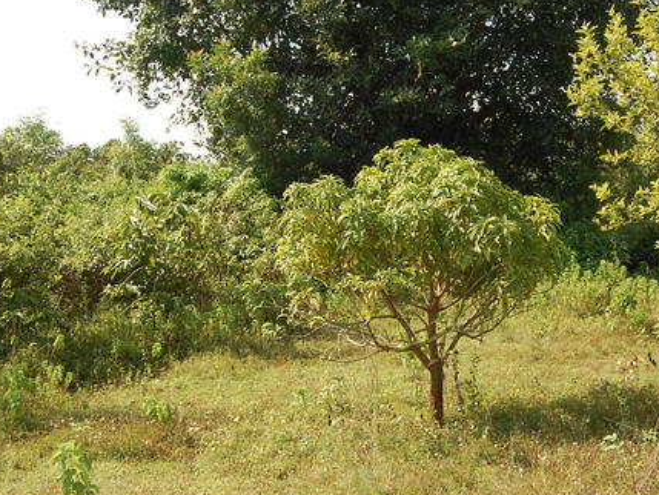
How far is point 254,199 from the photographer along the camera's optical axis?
43.9ft

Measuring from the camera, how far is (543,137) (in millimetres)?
14947

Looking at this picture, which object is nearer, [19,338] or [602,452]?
[602,452]

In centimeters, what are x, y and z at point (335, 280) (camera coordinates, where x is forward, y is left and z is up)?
(675, -6, -27)

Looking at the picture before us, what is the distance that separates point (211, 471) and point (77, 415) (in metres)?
1.98

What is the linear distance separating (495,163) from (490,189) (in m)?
10.2

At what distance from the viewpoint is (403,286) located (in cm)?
623

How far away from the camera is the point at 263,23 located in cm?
1457

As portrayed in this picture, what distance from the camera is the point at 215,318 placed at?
1019 cm

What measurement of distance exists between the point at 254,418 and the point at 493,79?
9938 millimetres

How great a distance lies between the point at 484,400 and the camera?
694 cm

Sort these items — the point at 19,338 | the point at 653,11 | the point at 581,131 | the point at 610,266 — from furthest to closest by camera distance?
the point at 581,131
the point at 610,266
the point at 19,338
the point at 653,11

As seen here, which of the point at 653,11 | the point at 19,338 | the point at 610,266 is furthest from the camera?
the point at 610,266

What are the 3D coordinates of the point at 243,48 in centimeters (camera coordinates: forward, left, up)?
(1508, 162, 377)

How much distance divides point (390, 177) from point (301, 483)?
243cm

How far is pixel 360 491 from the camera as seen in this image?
5289 mm

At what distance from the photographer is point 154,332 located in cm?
977

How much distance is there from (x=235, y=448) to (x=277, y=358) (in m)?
3.01

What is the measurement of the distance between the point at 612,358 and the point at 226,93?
7.74 meters

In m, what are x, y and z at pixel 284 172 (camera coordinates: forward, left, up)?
(14.79, 0.81, 1.39)

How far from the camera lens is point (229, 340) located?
992cm

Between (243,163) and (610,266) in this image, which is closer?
(610,266)

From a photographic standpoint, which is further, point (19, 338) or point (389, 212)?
point (19, 338)
